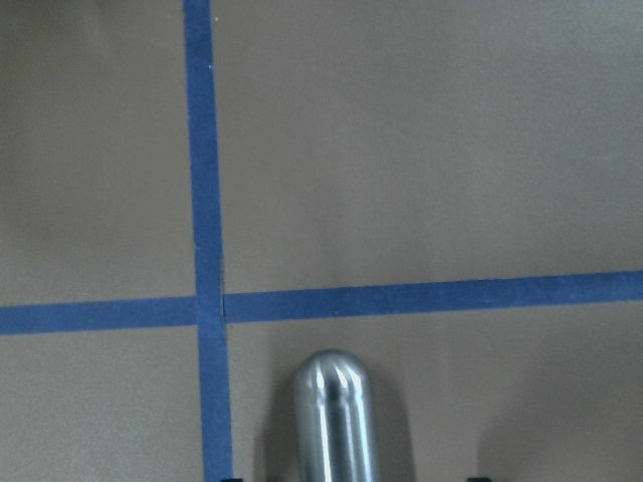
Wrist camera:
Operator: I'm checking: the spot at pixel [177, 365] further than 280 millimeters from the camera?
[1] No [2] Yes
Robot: 1
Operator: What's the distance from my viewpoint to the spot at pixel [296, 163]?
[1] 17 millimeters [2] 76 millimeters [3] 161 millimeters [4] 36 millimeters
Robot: 3
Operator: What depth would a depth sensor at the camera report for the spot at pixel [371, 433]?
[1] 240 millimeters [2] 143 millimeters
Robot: 2
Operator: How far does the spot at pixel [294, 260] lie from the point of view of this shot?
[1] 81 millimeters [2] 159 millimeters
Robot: 2
